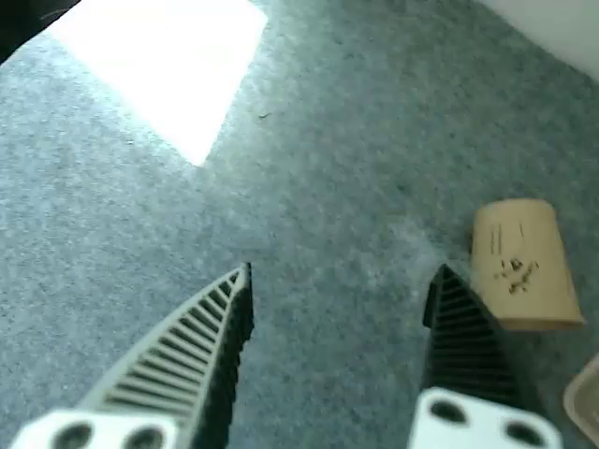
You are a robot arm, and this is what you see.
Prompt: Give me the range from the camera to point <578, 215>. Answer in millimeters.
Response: Close to 341 mm.

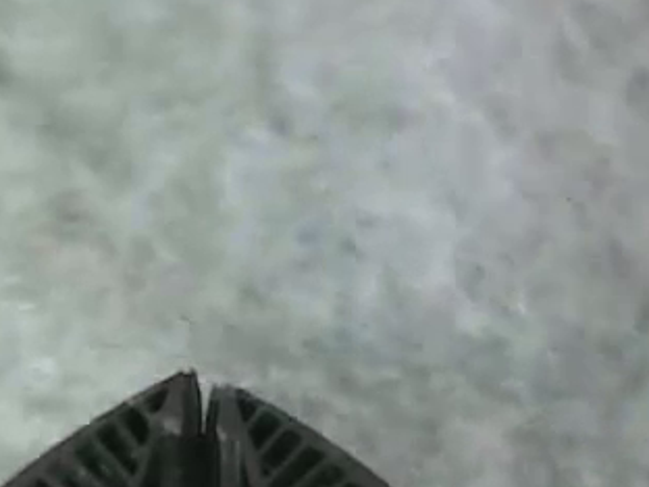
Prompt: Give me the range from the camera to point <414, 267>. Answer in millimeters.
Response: Close to 148 mm.

